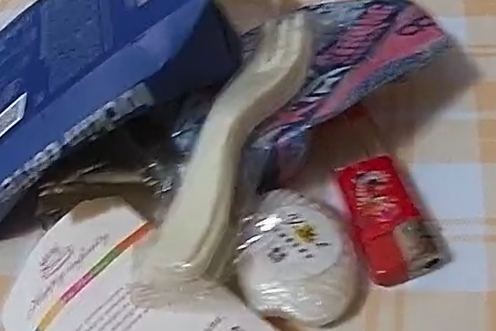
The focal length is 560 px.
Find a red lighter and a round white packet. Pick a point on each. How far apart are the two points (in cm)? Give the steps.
Red lighter: pixel (387, 221), depth ≈ 17.9 cm
Round white packet: pixel (300, 255), depth ≈ 17.2 cm
Offset across the image ≈ 3.0 cm
Depth offset = 17.9 - 17.2 = 0.7 cm
Total distance = √(offset across the image² + depth offset²) = √(3.0² + 0.7²) = 3.1 cm
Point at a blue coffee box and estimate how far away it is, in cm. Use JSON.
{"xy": [86, 65], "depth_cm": 19.6}
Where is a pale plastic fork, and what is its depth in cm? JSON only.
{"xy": [212, 172], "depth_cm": 17.4}
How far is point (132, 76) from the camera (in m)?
0.19
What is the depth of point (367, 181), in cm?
19.0
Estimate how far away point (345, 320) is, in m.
0.17
